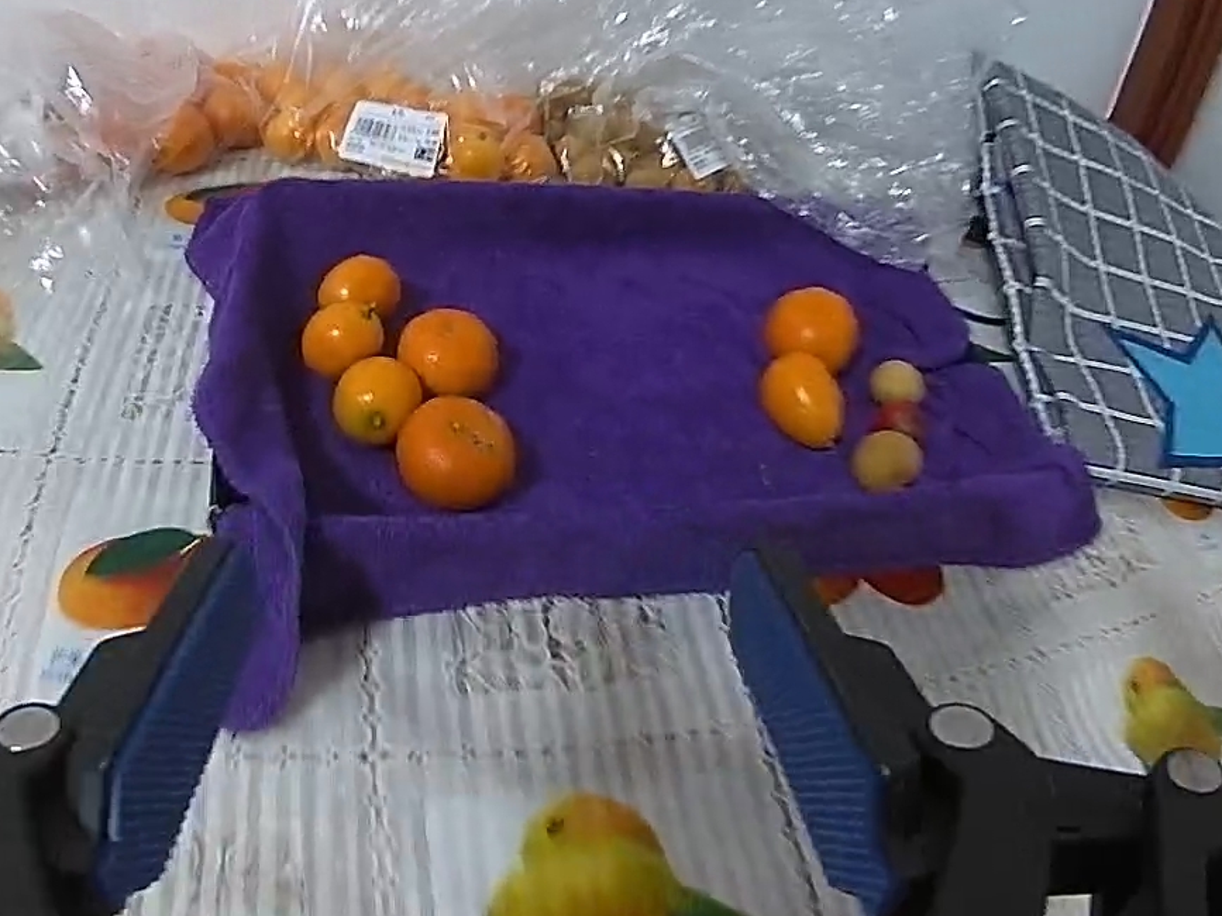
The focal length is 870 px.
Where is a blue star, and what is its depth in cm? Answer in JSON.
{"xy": [1215, 419], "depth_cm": 35.6}
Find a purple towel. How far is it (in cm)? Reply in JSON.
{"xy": [620, 303], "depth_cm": 41.0}
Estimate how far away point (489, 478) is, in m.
0.294
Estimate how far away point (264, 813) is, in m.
0.213
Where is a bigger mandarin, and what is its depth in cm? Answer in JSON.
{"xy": [455, 450], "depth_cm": 29.1}
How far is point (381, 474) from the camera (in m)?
0.315
